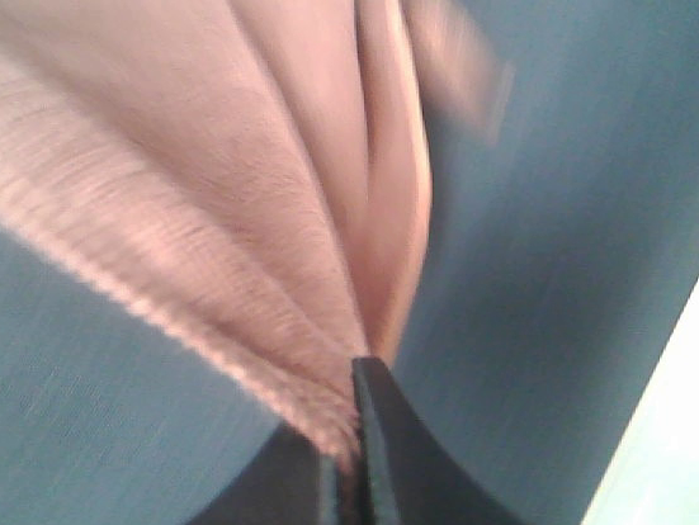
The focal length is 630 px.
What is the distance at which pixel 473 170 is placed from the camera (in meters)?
0.237

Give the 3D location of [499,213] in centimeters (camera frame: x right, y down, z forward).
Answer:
(5.6, -1.8, 24.0)

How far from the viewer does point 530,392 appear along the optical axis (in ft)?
0.808

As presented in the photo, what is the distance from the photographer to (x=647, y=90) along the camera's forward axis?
0.240m

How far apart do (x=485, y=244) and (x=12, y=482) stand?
7.68 inches

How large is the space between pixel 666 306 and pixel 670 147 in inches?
2.40

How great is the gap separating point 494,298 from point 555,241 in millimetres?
32

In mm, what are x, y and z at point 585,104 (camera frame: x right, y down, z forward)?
(88, -59, 238)

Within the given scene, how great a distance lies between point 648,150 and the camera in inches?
9.51

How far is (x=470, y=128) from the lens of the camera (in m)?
0.236

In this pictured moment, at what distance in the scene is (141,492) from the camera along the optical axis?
0.238 meters

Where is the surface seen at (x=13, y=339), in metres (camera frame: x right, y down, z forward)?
(-0.122, 0.028, 0.233)

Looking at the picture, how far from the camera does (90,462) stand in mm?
237

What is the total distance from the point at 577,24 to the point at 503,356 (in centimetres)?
12.8

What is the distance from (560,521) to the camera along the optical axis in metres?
0.249

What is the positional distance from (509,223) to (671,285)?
0.069 meters

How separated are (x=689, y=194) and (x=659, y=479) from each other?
0.112 meters

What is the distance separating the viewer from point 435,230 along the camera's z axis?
0.780 ft
